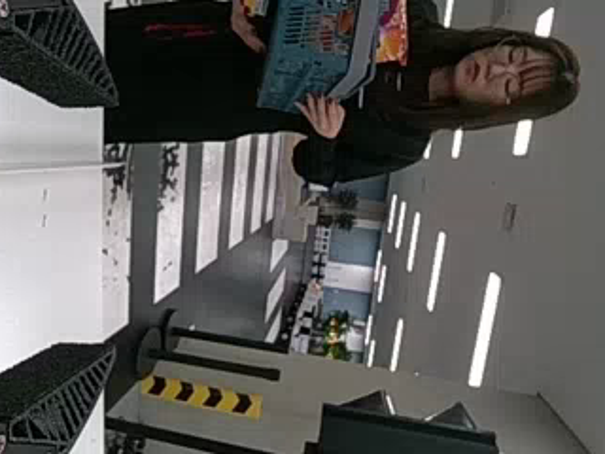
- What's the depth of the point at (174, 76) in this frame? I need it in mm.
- 987 mm.
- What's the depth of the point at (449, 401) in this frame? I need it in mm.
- 2834 mm.
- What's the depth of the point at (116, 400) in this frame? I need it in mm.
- 2296 mm.
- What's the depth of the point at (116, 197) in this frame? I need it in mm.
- 2035 mm.
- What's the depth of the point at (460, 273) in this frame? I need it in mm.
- 5333 mm.
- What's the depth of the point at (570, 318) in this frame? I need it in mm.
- 2835 mm.
